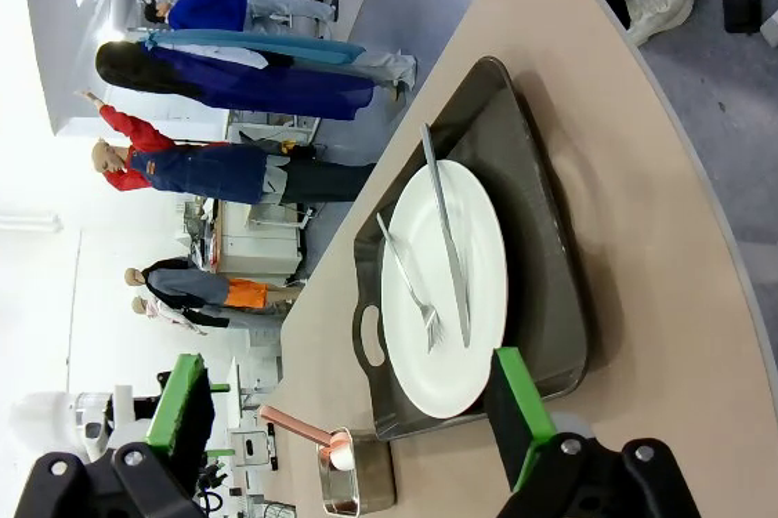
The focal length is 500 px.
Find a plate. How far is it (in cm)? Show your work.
Pixel: (447, 286)
Opposite edges: (443, 160), (443, 419)
Size in the image = 419 - 160 = 259 px
Actual size ≈ 25.1 cm
Depth = focal length · actual size / size in the image = 500 · 25.1 / 259 = 48.5 cm
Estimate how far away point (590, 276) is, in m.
0.328
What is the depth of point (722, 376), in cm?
21.8
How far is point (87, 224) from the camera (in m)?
5.042
